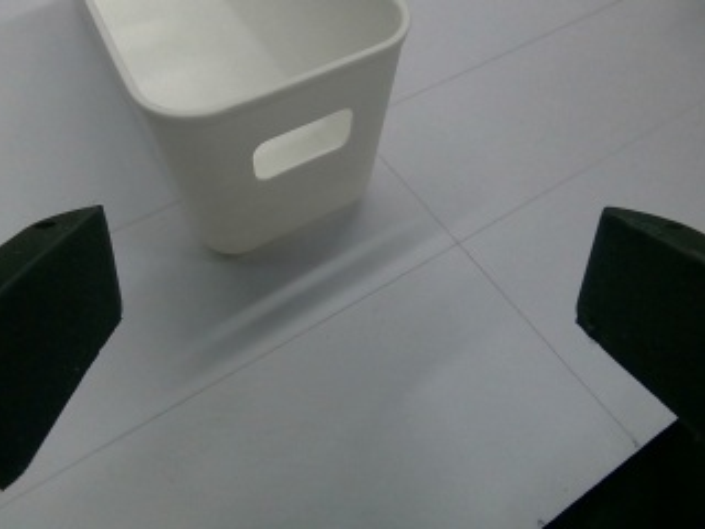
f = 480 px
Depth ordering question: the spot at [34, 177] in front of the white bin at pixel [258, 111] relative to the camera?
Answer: no
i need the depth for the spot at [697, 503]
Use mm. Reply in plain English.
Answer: Around 180 mm.
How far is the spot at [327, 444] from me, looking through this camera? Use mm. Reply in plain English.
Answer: It's 182 mm away.
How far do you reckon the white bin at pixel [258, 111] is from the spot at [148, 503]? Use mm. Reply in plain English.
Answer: My estimate is 142 mm.
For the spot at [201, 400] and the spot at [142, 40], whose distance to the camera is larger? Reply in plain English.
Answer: The spot at [142, 40], it's more distant.
